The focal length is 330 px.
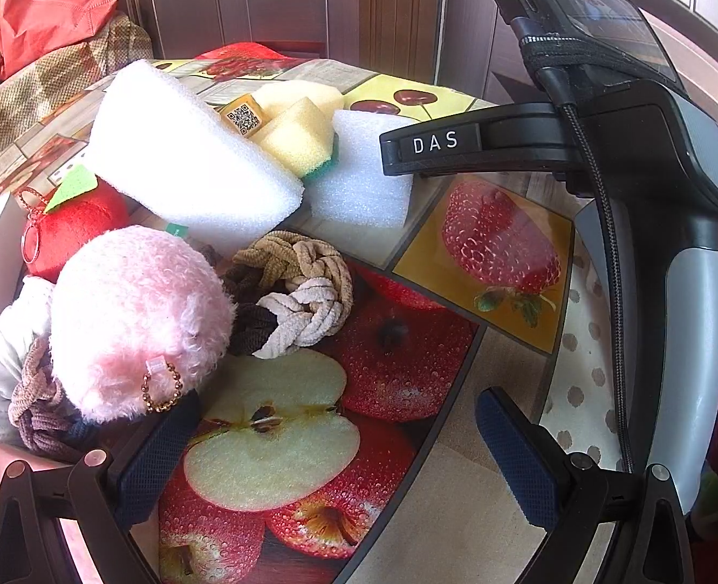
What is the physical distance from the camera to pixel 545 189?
0.192m

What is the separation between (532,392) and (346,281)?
85 mm

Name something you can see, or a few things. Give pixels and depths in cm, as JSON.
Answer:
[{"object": "pink plush ball", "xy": [138, 319], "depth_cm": 6.9}, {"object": "smaller white foam block", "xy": [370, 174], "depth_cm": 15.6}, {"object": "large white foam block", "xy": [192, 157], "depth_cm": 9.9}, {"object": "fruit-print tablecloth", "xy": [397, 357], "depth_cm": 12.3}, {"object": "red plush apple", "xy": [73, 228], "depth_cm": 10.7}]

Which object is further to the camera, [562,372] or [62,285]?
[562,372]

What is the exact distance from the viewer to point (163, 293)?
2.91 inches

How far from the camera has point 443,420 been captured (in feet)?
0.360

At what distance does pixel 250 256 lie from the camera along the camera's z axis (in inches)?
4.69

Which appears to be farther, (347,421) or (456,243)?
(456,243)

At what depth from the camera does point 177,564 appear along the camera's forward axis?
7.1 cm

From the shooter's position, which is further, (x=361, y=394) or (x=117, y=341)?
(x=361, y=394)

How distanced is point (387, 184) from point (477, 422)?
112 mm

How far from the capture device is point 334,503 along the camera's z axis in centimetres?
9.1

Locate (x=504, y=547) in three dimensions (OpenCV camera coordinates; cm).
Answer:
(5.2, 8.6, 8.1)

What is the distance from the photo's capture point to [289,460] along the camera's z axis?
0.099 metres

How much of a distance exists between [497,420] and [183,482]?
0.352 feet

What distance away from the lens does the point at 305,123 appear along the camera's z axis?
0.432ft

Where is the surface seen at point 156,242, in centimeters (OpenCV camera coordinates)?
(-5.7, -1.4, 8.1)

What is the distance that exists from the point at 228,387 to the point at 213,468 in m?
0.031
